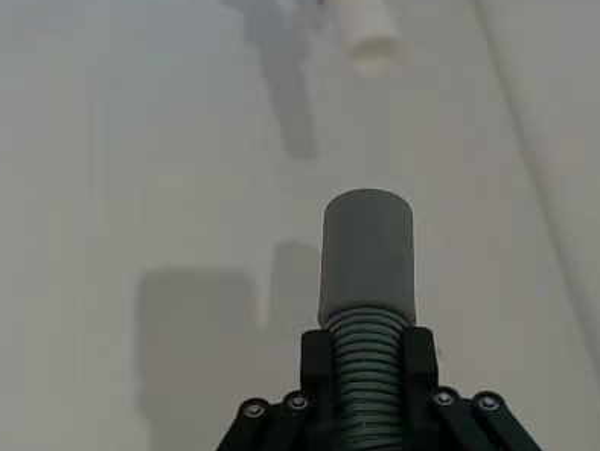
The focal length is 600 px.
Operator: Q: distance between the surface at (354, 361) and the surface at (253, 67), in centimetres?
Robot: roughly 22.6 cm
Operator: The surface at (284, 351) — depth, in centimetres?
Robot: Approximately 26.8 cm.
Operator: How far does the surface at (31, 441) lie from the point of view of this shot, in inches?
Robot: 8.4 in or so.
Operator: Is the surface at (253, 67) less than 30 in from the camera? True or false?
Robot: True
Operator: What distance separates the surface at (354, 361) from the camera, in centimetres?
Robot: About 15.7 cm from the camera.
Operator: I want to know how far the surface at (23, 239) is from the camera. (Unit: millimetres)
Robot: Close to 243 mm.
